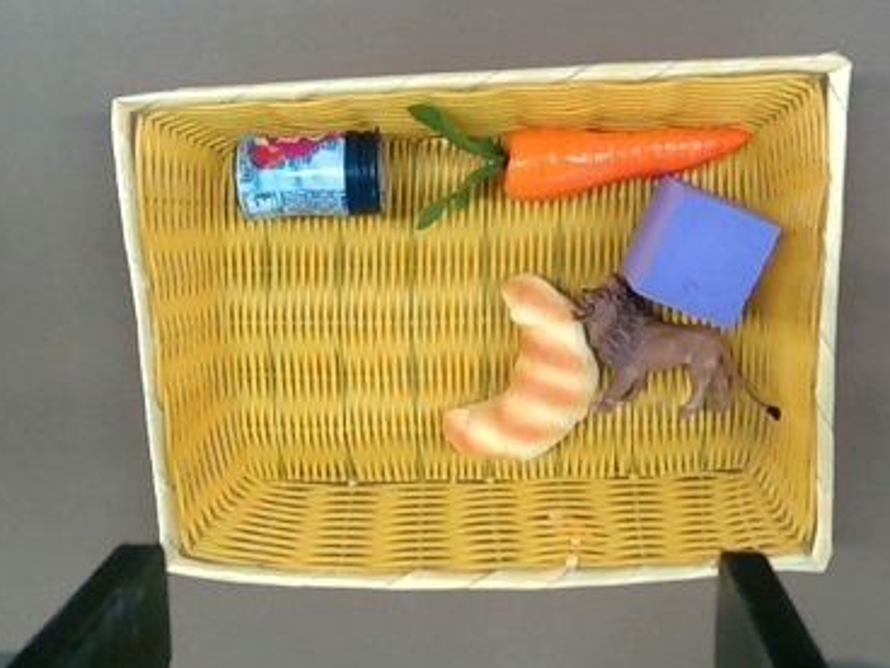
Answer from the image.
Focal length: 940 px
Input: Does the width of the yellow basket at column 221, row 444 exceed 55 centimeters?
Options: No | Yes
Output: No
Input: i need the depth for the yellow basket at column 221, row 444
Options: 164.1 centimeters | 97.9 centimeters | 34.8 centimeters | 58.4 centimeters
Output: 58.4 centimeters
